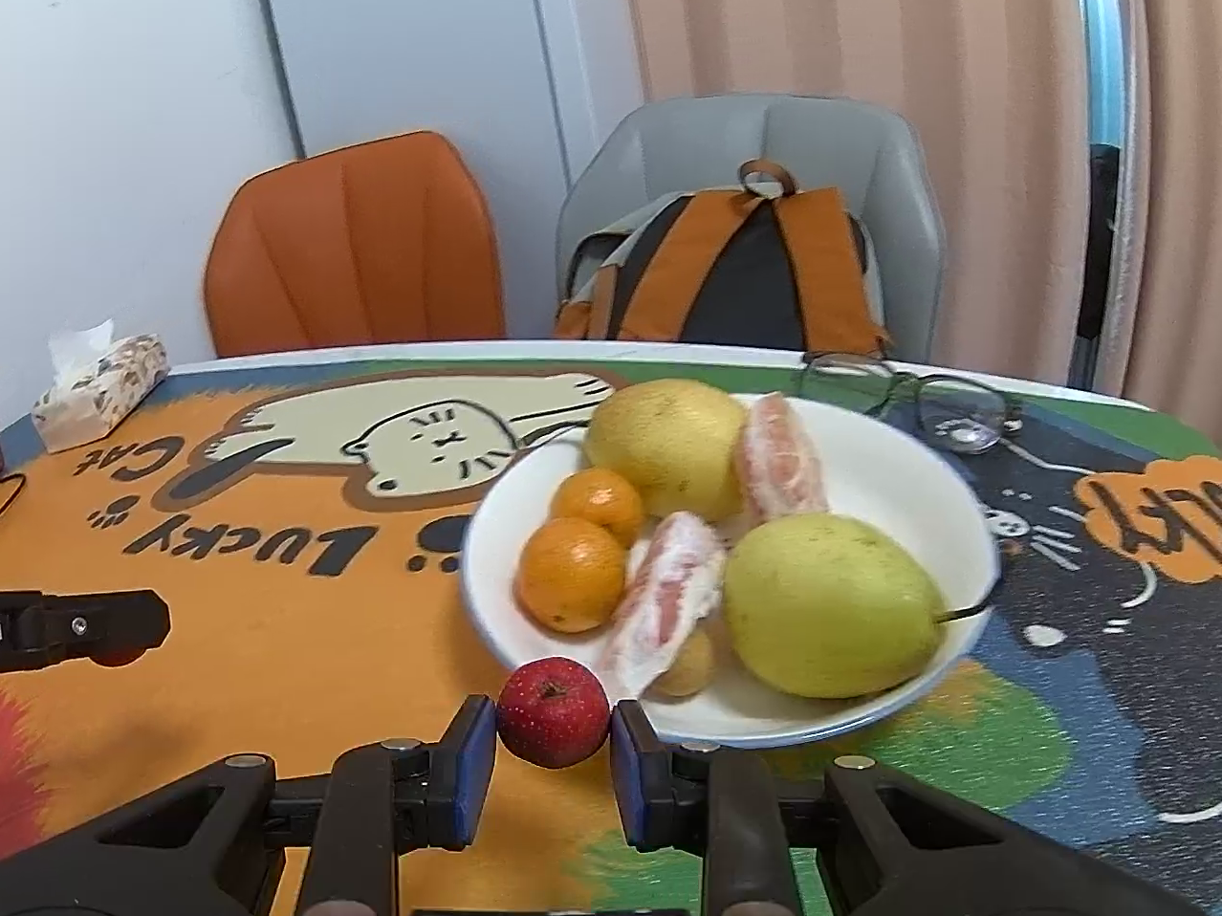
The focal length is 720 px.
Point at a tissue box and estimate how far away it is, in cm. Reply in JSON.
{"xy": [100, 390], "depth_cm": 54.9}
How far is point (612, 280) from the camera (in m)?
0.728
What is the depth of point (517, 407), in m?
0.455
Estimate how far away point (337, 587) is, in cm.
33.5
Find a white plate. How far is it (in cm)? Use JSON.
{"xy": [904, 467], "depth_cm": 28.2}
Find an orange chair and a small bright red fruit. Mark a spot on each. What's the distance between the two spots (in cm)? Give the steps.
Orange chair: pixel (354, 247), depth ≈ 104.9 cm
Small bright red fruit: pixel (555, 710), depth ≈ 13.6 cm
Offset across the image ≈ 59.5 cm
Depth offset = 104.9 - 13.6 = 91.3 cm
Distance = sqrt(offset across the image^2 + depth offset^2) = sqrt(59.5^2 + 91.3^2) = 109.0 cm
